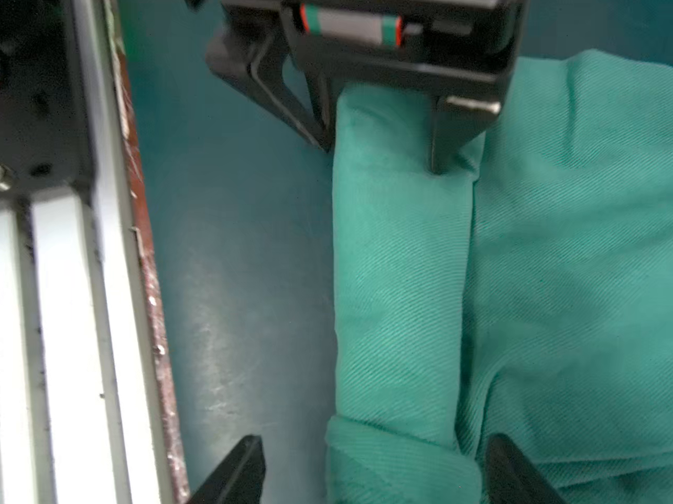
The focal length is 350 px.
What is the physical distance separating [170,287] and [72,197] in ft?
0.223

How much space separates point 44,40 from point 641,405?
34.3 centimetres

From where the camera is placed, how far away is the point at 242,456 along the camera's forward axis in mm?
81

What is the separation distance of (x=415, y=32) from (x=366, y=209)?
0.062m

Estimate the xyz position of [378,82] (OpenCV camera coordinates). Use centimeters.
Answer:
(1.4, -4.9, 11.2)

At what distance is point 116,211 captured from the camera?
0.626 ft

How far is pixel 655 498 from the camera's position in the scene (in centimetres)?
14.6

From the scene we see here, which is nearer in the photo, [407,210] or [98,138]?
[407,210]

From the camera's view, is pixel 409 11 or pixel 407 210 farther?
pixel 407 210

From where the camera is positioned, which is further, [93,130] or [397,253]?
[93,130]

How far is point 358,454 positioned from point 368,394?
0.060 feet

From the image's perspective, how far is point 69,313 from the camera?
17.9cm

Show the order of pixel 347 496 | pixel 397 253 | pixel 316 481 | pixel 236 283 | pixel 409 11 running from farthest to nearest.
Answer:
pixel 236 283
pixel 316 481
pixel 397 253
pixel 347 496
pixel 409 11

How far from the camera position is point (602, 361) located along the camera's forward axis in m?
0.161

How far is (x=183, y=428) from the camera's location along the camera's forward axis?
0.167 meters

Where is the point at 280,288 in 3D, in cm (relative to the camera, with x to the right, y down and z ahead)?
(-2.8, 1.8, 18.6)

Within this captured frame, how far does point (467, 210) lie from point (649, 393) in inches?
4.70

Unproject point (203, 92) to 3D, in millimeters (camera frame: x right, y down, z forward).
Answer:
(-77, -86, 214)

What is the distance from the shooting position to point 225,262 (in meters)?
0.188

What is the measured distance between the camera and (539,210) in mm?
175

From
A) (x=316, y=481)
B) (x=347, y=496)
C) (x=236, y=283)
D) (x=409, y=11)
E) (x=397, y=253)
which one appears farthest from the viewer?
(x=236, y=283)

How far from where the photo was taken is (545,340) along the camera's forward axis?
0.163m

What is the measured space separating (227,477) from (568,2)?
335mm
